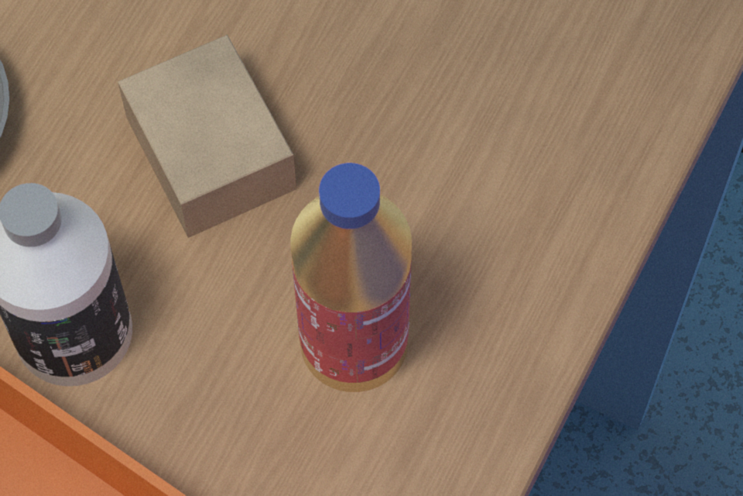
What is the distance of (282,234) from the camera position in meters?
1.158

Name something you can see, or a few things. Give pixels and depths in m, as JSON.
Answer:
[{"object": "box", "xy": [208, 136], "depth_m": 1.134}]

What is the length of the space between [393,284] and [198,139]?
0.193 metres

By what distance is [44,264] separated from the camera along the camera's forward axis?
1.003m

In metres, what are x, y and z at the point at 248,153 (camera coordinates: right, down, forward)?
(-0.071, -0.055, 1.129)

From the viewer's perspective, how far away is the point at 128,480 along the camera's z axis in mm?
1043

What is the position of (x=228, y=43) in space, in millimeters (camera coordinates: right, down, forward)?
(-85, -122, 1160)

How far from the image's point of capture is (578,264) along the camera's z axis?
45.24 inches

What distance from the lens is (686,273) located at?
161.0cm

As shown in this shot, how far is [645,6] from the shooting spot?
122.4 cm

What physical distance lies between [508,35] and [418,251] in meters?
0.160

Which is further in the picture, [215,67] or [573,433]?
[573,433]

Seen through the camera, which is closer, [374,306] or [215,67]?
[374,306]

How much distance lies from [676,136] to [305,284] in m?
0.298

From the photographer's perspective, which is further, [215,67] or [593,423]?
[593,423]

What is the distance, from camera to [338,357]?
106.9 cm

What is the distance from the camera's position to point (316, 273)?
3.244 feet

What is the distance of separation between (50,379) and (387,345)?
0.199 m
